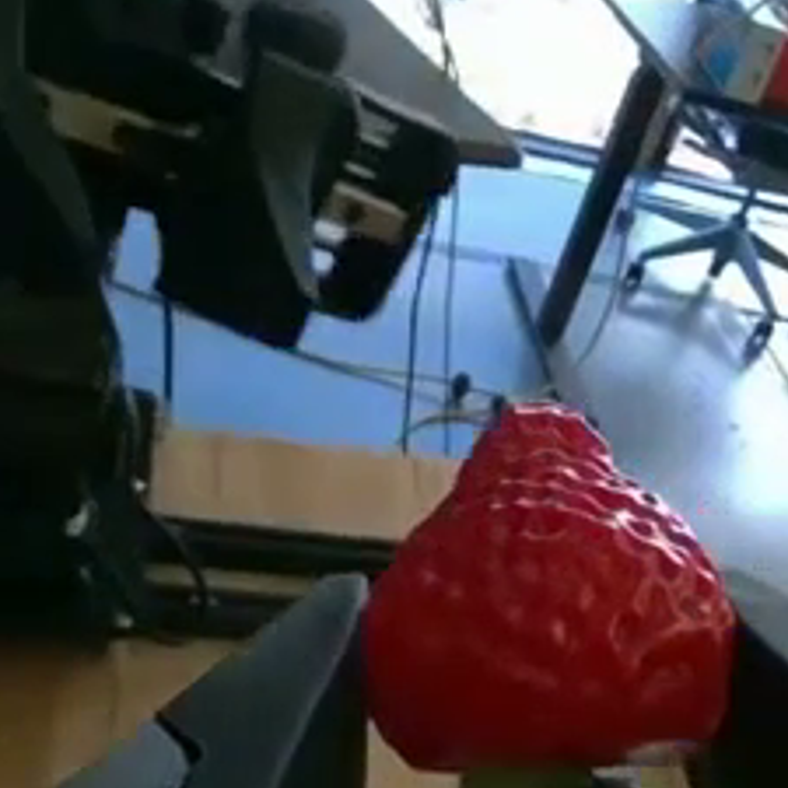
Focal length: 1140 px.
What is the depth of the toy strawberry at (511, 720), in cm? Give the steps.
Real span ≈ 2.7 cm
Edges: (374, 711), (713, 734)
Span in pixels = sqrt((713 - 374)^2 + (734 - 711)^2) = 340 px
Depth = focal length * real span / span in pixels = 1140 * 2.7 / 340 = 9.1 cm
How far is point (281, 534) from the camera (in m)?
0.676
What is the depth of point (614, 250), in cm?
325.3
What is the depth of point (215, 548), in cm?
65.2
